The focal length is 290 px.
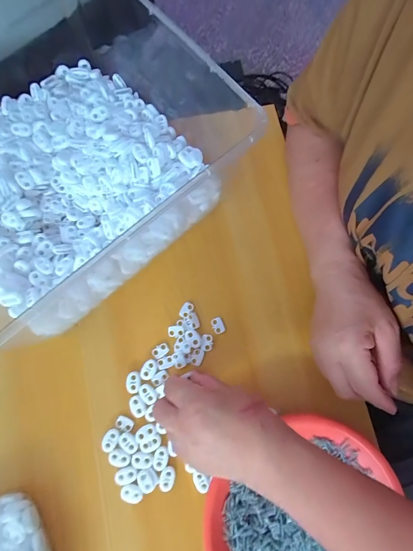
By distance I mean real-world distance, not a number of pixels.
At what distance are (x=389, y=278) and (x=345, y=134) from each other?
0.141 metres

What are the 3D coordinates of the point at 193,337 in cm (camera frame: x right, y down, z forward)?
(-1.4, 7.1, 32.7)

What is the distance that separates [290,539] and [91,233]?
37.7 centimetres

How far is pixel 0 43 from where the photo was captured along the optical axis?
0.670 metres

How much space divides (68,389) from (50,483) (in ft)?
0.335

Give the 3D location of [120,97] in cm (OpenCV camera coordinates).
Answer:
(-10.4, -21.5, 35.9)

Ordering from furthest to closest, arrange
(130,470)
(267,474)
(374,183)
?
(130,470), (374,183), (267,474)

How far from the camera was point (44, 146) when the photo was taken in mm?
348

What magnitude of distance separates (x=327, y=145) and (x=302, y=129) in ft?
0.132

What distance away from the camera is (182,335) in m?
0.328

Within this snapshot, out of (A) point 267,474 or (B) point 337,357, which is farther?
(B) point 337,357

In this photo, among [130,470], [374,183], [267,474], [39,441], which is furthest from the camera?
[39,441]

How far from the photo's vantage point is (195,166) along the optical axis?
0.331m

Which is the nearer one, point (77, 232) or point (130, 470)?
point (130, 470)

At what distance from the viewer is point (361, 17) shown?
0.746 ft

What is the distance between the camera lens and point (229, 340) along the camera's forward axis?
34.2 cm

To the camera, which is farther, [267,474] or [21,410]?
[21,410]

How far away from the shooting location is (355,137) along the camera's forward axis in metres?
0.256

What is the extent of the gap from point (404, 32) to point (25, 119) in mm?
383

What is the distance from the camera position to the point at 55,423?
0.351m

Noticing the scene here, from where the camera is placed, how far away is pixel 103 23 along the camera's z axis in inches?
32.92

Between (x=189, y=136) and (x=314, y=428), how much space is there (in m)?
0.352

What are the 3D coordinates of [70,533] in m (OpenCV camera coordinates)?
(-0.150, 0.284, 0.313)
